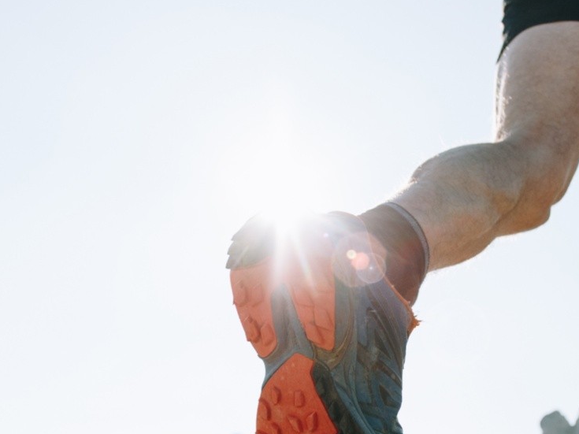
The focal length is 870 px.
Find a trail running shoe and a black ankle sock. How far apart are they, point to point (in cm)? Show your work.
Trail running shoe: pixel (326, 360), depth ≈ 86.6 cm
Black ankle sock: pixel (399, 246), depth ≈ 93.6 cm
Gap in the image plane ≈ 13.8 cm
Depth gap = 93.6 − 86.6 = 7.0 cm
Straight-line distance = √(gap in the image plane² + depth gap²) = √(13.8² + 7.0²) = 15.5 cm
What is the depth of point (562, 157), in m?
1.142
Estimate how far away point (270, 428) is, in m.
0.886
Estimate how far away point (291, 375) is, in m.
0.865
